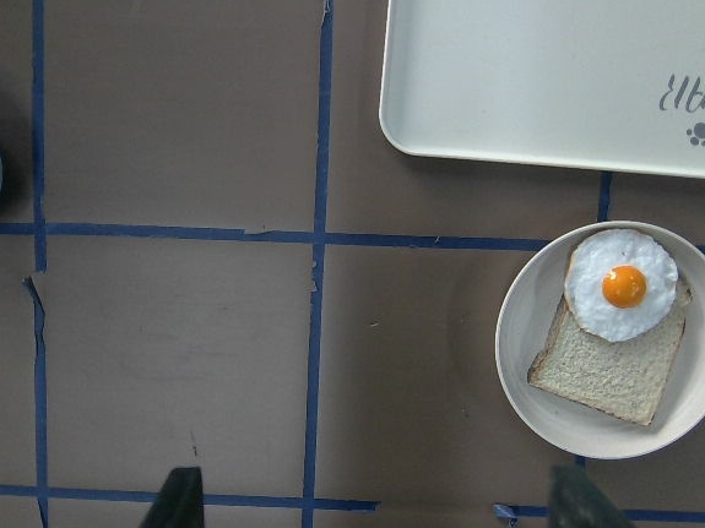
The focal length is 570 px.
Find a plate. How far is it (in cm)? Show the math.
Location: (575, 428)
Edges: (605, 222), (605, 458)
Apparent span = 458 - 222 = 236 px
True span ~ 19.8 cm
Distance = focal length * true span / apparent span = 570 * 19.8 / 236 = 47.8 cm
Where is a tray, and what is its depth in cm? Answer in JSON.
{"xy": [591, 74], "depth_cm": 47.1}
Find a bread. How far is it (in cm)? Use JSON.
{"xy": [616, 379], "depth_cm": 47.6}
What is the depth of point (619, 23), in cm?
46.7
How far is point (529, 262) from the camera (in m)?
0.46
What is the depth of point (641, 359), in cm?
47.5
